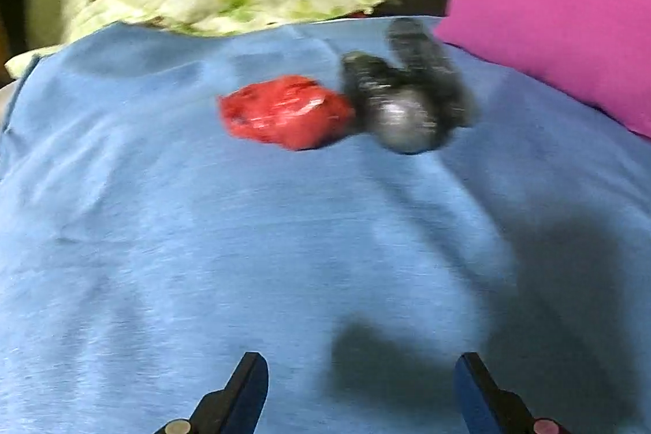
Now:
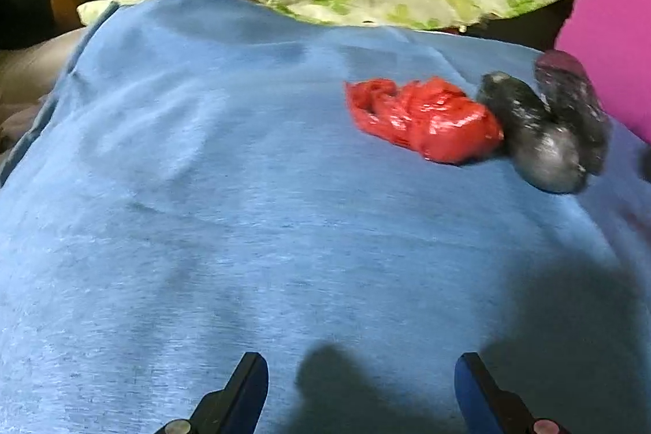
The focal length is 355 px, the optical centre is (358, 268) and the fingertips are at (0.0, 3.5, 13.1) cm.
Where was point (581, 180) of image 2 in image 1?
[437, 136]
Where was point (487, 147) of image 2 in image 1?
[339, 126]
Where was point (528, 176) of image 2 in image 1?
[386, 143]
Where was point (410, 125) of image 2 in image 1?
[270, 122]
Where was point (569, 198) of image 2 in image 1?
[428, 155]
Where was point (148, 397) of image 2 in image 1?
[75, 382]
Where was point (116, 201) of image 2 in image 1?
[47, 240]
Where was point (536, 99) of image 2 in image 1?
[389, 69]
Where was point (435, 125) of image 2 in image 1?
[284, 118]
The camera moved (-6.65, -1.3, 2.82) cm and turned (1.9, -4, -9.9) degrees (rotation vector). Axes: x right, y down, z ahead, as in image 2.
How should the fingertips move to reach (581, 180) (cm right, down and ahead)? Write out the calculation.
In image 1: (437, 136)
Lens distortion: too large to triangulate
Depth ≈ 20.3 cm
Right of the camera ≈ 15.2 cm
Down from the camera ≈ -6.0 cm
From the fingertips = (right, down, depth) − fingertips = (15.2, -6.0, 20.3) − (0.0, 3.5, 13.1) = (15.2, -9.5, 7.2) cm
Is that point where the fingertips would close? no
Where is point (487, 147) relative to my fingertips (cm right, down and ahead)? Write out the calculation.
In image 1: (339, 126)
Lens distortion: too large to triangulate
Depth ≈ 21.8 cm
Right of the camera ≈ 8.7 cm
Down from the camera ≈ -8.1 cm
From the fingertips = (right, down, depth) − fingertips = (8.7, -8.1, 21.8) − (0.0, 3.5, 13.1) = (8.7, -11.6, 8.7) cm
Is that point where the fingertips would close? no
